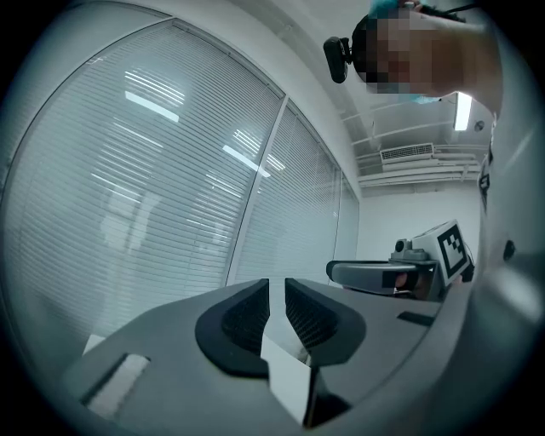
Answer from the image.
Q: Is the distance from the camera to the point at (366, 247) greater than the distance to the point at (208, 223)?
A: yes
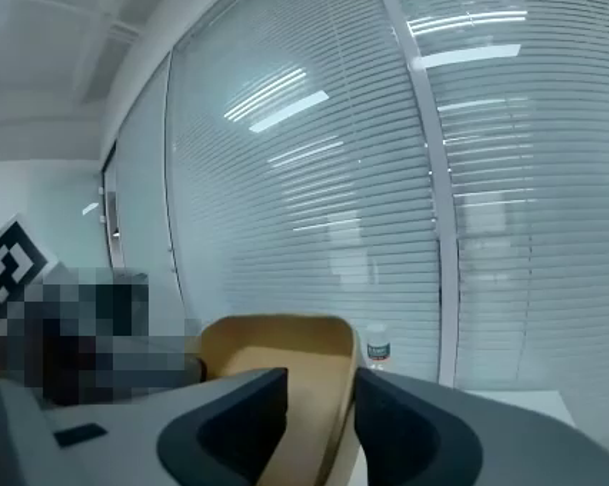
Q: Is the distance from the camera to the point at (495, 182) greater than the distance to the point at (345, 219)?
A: no
